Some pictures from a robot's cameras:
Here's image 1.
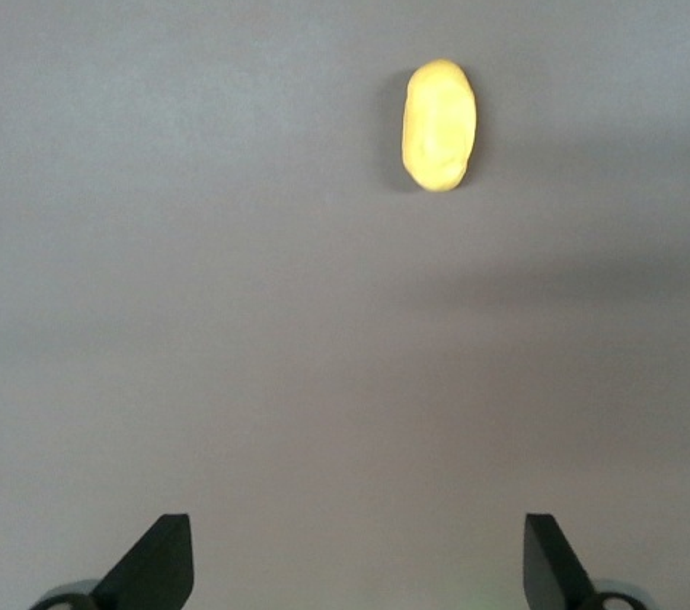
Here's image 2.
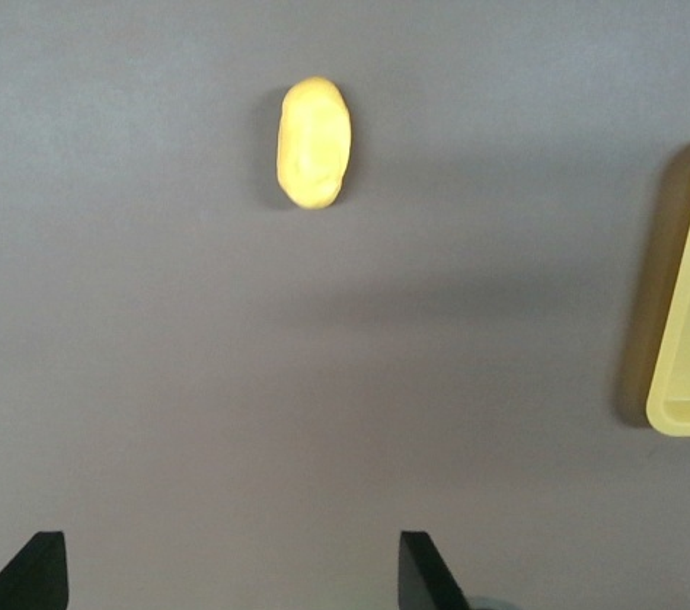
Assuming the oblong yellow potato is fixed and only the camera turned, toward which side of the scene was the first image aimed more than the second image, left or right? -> Left.
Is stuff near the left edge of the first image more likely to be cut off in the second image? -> Yes.
